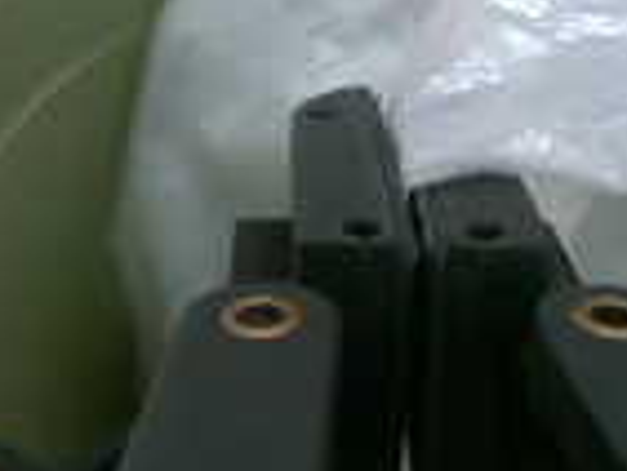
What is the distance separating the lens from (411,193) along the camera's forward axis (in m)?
0.10

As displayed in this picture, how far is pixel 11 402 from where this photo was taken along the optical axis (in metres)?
0.20

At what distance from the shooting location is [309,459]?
0.06 m

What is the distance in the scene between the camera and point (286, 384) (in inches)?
2.73

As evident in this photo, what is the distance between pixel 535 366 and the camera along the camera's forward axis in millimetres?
76

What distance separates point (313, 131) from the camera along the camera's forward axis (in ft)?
0.36

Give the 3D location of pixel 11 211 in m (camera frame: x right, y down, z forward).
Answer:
(-0.062, -0.005, 0.199)

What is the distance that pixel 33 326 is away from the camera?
0.21 meters

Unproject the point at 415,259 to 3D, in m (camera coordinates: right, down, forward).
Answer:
(0.010, 0.002, 0.090)

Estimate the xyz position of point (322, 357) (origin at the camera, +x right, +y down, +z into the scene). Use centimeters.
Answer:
(0.1, 0.9, 7.2)

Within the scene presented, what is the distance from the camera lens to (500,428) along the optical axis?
8.9cm

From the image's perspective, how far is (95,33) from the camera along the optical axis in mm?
214
